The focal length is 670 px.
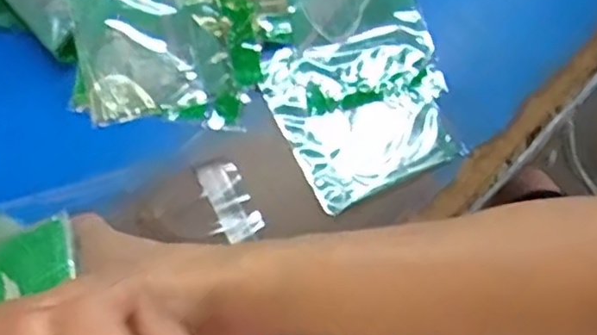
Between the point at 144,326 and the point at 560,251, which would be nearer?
the point at 144,326

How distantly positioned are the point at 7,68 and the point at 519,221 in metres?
0.405

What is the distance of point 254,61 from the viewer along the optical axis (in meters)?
0.525

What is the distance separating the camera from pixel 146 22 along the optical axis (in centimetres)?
53.1

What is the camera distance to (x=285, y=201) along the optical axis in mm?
475

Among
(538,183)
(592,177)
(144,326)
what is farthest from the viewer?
(592,177)

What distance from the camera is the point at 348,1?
0.528 m

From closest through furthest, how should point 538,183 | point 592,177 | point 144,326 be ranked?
point 144,326
point 538,183
point 592,177

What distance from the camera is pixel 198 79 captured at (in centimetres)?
52.1

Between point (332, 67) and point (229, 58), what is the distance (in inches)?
3.22

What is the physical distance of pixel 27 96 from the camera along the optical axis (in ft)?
1.722

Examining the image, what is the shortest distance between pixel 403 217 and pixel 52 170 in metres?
0.259

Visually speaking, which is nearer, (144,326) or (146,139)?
(144,326)

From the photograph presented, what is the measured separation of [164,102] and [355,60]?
151 mm

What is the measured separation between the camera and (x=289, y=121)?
0.501m

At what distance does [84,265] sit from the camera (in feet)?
1.145

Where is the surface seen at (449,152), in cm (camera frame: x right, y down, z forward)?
(10.8, -1.1, 47.5)

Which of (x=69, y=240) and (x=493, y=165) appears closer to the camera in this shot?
(x=69, y=240)

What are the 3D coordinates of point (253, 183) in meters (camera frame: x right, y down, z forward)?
(-0.032, 0.011, 0.484)

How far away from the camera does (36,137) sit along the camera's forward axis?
513 millimetres

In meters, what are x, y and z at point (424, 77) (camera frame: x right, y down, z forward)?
(0.097, -0.069, 0.505)

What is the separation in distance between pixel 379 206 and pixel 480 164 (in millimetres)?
82

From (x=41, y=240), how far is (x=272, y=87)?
21.4cm
